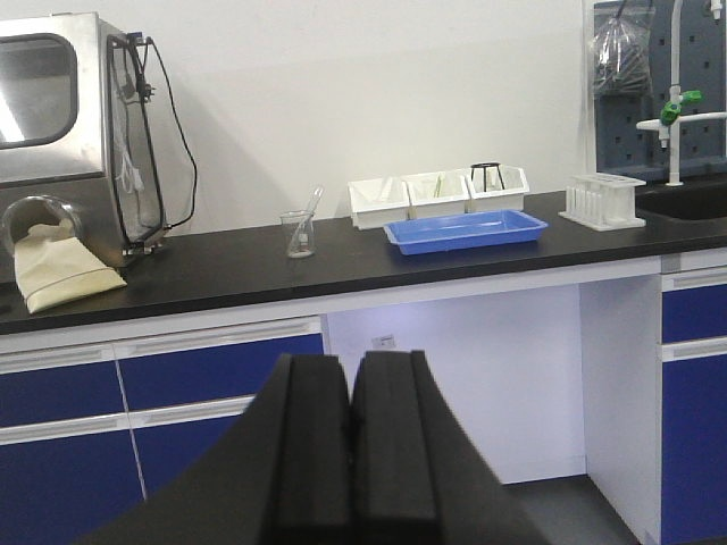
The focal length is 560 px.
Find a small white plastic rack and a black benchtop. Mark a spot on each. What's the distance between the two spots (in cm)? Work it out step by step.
Small white plastic rack: at (602, 199), depth: about 120.3 cm
Black benchtop: at (193, 278), depth: about 118.6 cm
Offset in the image plane: about 87.9 cm
Depth offset = 120.3 - 118.6 = 1.7 cm
Total distance = sqrt(offset in the image plane^2 + depth offset^2) = sqrt(87.9^2 + 1.7^2) = 87.9 cm
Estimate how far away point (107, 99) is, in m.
1.211
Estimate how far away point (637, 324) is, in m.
1.189
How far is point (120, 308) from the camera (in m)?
1.034
